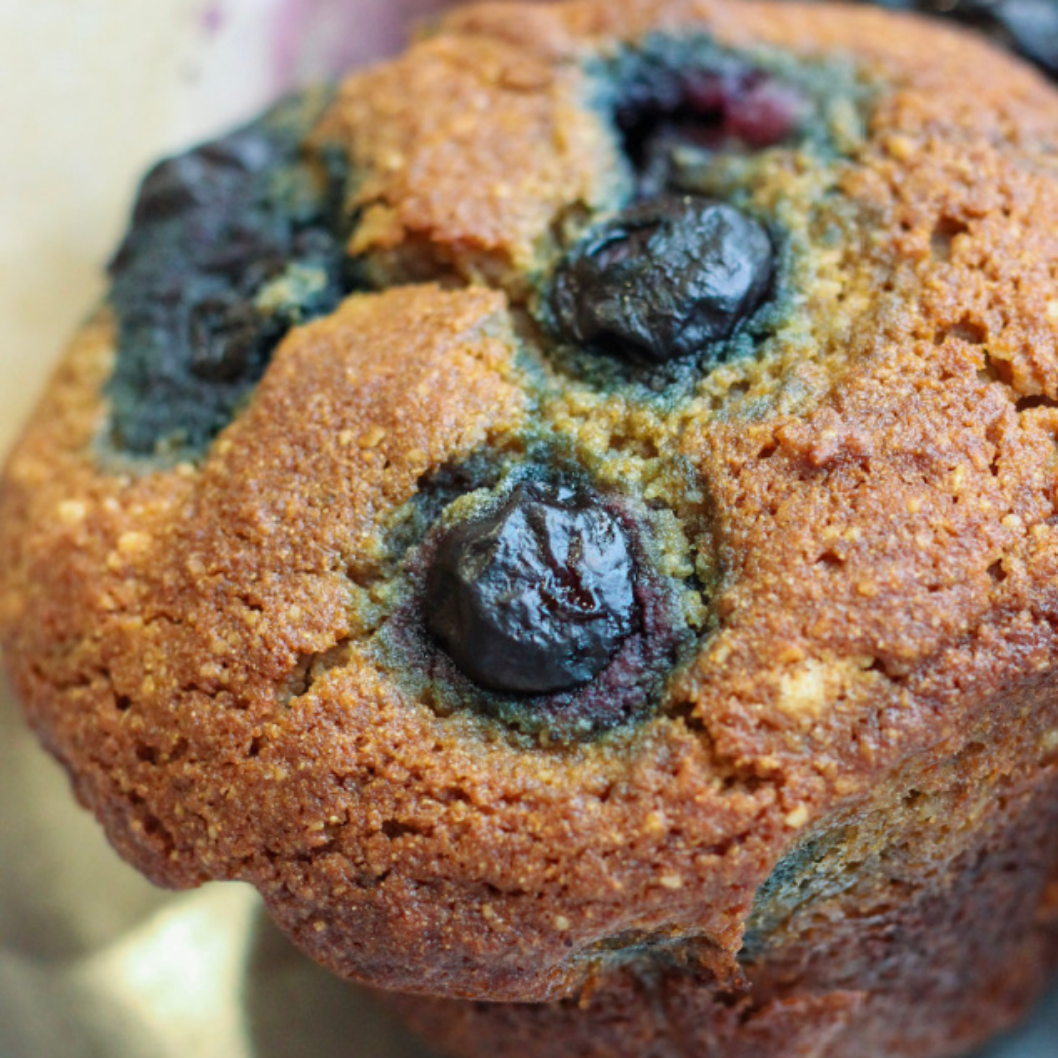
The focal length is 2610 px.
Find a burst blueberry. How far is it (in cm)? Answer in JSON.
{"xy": [217, 281], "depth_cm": 14.7}
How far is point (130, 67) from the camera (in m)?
0.18
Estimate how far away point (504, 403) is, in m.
0.14
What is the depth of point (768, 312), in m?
0.14
